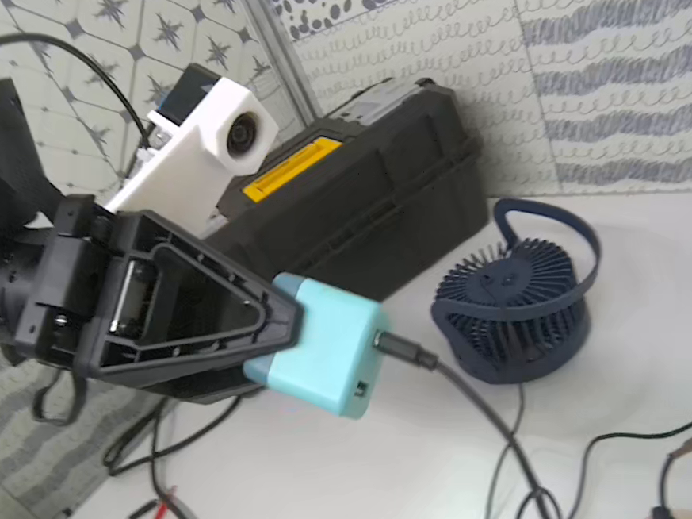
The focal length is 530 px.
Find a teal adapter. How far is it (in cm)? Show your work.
Location: (322, 370)
Opposite edges: (301, 398), (339, 290)
Span in pixels = √((339 - 301)² + (398 - 290)²) = 114 px
Actual span ≈ 3.9 cm
Depth = focal length × actual span / span in pixels = 530 × 3.9 / 114 = 18.1 cm
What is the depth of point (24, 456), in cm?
70.3
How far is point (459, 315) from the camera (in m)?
0.478
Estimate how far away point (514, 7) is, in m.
0.588
